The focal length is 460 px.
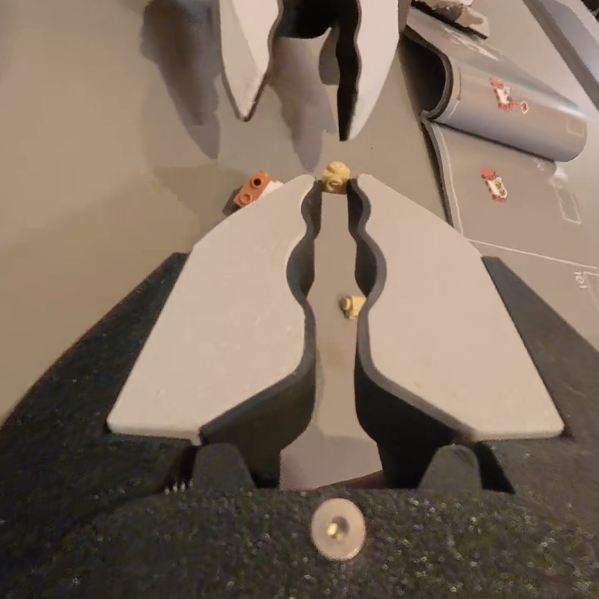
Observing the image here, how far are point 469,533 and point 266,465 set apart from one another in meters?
0.118

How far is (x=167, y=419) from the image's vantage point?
0.070 metres

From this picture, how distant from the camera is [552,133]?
0.294 meters

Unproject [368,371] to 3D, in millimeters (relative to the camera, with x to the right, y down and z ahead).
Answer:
(11, 10, 75)

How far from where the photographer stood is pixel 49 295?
162 mm

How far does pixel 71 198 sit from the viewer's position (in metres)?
0.177

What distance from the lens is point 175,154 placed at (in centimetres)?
20.2

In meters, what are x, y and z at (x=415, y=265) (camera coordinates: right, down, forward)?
(0.024, -0.008, 0.091)

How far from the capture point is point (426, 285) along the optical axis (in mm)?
87

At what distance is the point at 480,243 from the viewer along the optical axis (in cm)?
25.3

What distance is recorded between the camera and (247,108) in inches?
6.85

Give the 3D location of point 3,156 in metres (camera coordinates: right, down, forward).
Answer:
(-0.110, -0.055, 0.173)

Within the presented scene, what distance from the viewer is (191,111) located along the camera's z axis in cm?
21.6
